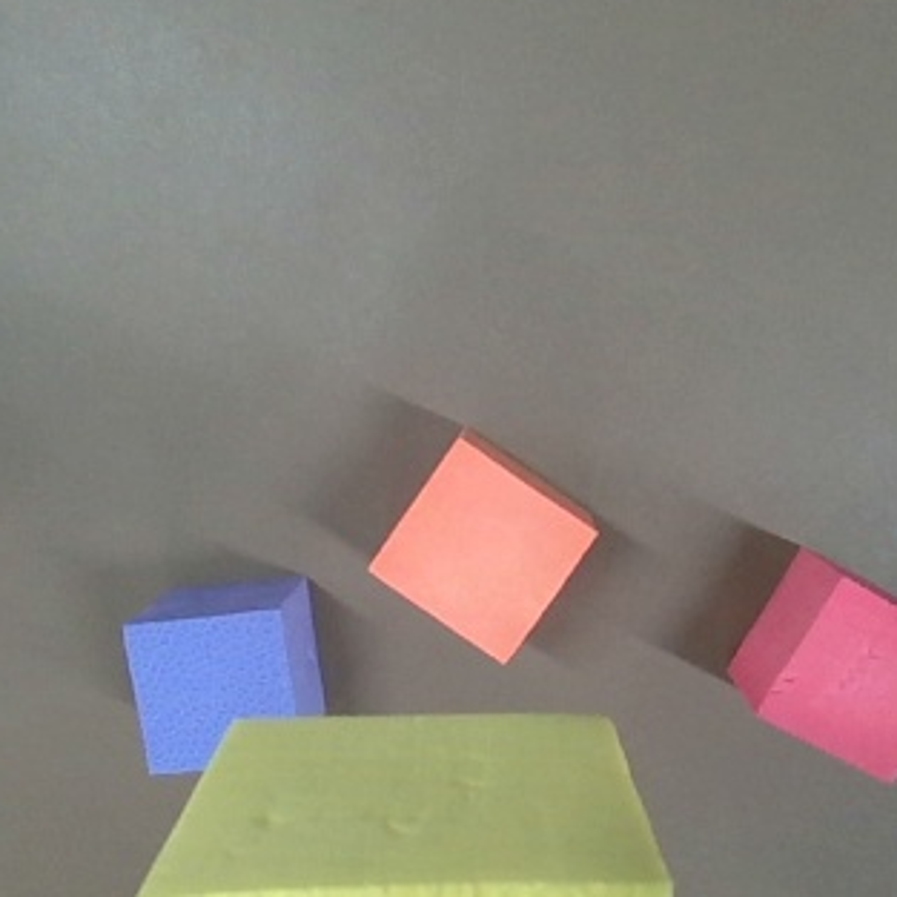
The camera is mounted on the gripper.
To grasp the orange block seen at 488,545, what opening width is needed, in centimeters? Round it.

Around 6 cm across.

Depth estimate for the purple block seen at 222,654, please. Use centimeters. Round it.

Around 42 cm.

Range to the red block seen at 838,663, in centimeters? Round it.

About 41 cm.

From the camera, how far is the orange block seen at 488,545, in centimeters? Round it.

It's roughly 40 cm from the lens.

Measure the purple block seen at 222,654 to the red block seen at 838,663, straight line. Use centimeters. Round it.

Straight line: 23 cm.

